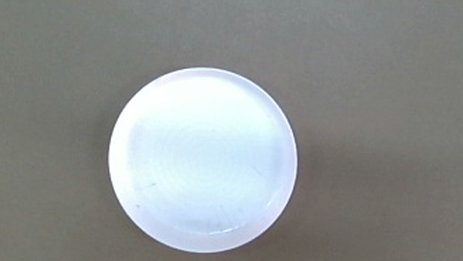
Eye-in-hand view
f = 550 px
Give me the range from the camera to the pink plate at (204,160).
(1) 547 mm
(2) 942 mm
1
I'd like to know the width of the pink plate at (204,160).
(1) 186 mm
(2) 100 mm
1
